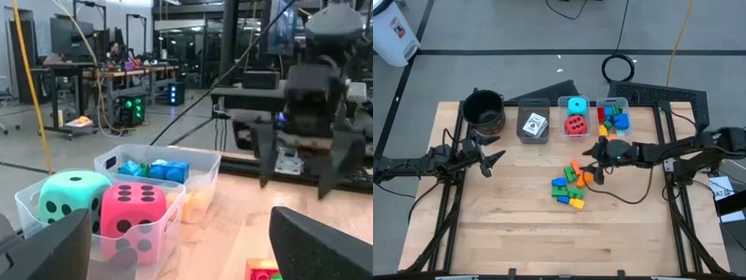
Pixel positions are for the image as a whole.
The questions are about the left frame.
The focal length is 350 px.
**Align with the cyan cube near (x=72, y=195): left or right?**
Left

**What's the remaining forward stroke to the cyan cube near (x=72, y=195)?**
31.8 cm

